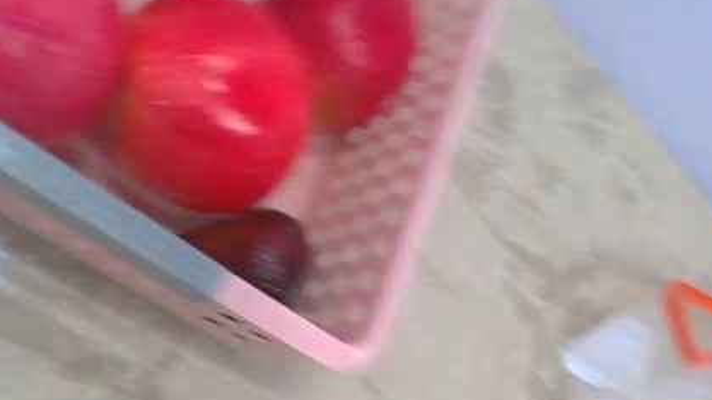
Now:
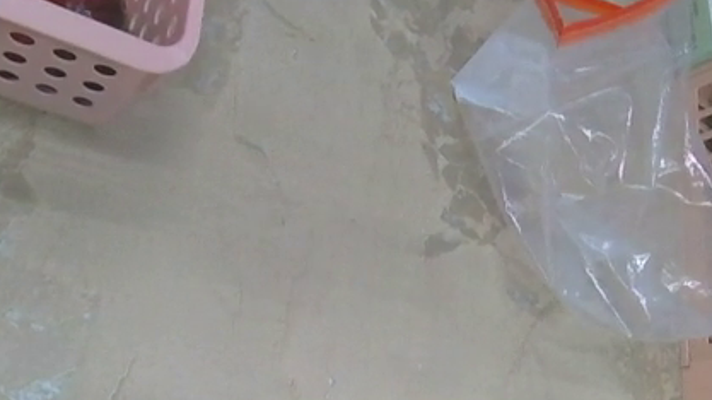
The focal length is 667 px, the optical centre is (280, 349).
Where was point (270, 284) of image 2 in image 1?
out of view
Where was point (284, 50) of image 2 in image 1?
[422, 298]
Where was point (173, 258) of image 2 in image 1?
out of view
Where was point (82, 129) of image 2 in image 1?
[226, 349]
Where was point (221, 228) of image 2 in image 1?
out of view
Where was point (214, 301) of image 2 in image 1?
out of view
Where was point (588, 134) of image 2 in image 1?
out of view
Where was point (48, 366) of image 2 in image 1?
out of view
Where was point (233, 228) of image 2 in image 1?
out of view
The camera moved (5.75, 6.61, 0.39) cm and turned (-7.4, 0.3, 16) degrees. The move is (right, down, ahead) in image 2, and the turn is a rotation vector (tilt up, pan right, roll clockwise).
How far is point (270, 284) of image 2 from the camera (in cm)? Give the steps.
Match in image 1: out of view, so can't triangulate
Depth by eye ~ 33.4 cm
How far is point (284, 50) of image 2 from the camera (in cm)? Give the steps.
Match in image 1: (422, 298)
Lens distortion: small
With the camera's turn undone = (422, 298) rotated by (7.4, -0.3, -16) degrees = (389, 173)
Parallax in y = 173 - 50 = 123 px
Pixels from centre = 173 - 349 = -176 px
Depth = (focal length * move down - pixels from centre * move ahead) / parallax = (667 * 6.61 - (-176) * 0.39) / 123 = (4408.87 - (-68.64)) / 123 = 4477.51 / 123 = 36.4 cm
